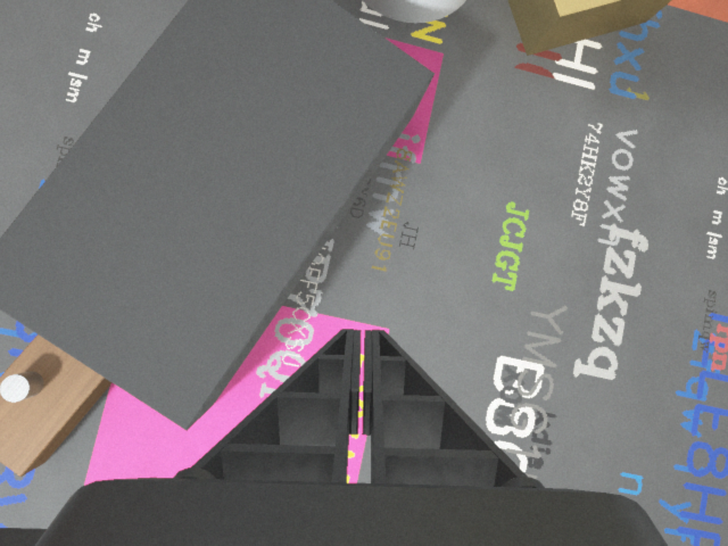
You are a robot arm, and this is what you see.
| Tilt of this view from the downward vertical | 7 deg |
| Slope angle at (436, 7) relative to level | 87 deg |
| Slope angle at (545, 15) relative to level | 90 deg |
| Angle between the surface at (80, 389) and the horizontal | 0 deg |
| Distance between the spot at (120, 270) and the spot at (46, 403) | 0.085 m |
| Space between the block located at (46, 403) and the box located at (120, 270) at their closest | 0.006 m |
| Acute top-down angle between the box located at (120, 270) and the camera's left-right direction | 56 deg |
